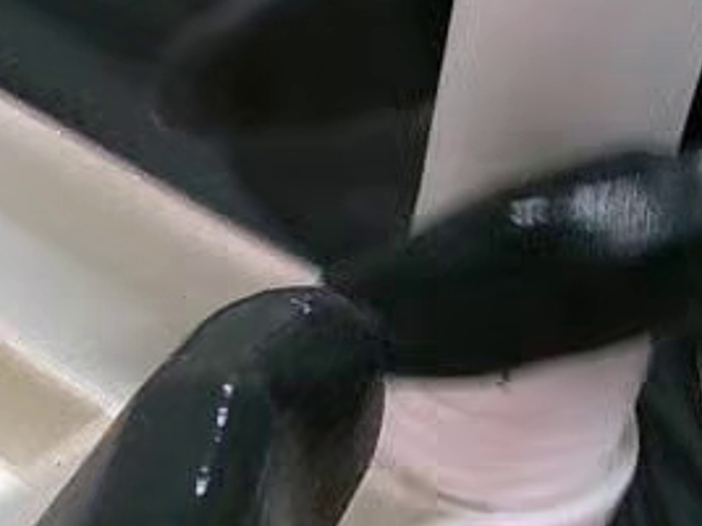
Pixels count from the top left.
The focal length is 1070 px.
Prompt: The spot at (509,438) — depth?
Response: 168 millimeters

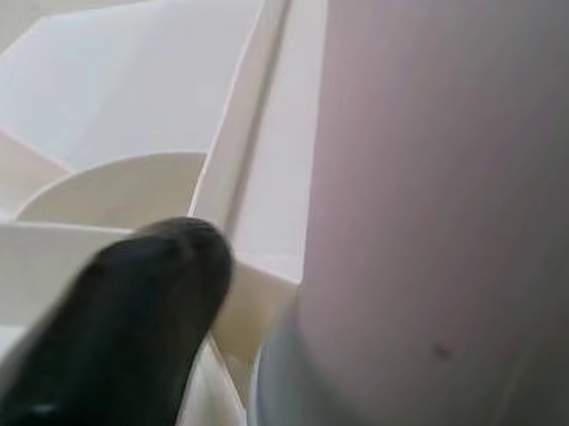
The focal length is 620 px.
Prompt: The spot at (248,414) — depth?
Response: 76 millimeters

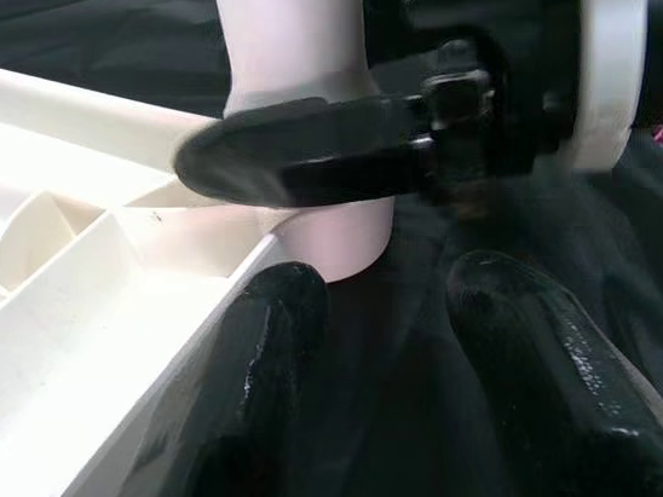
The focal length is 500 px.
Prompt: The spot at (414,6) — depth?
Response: 105 millimeters

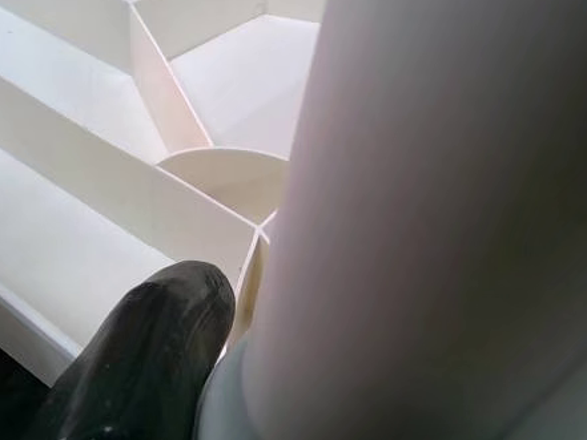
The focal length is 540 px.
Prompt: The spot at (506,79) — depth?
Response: 41 millimeters

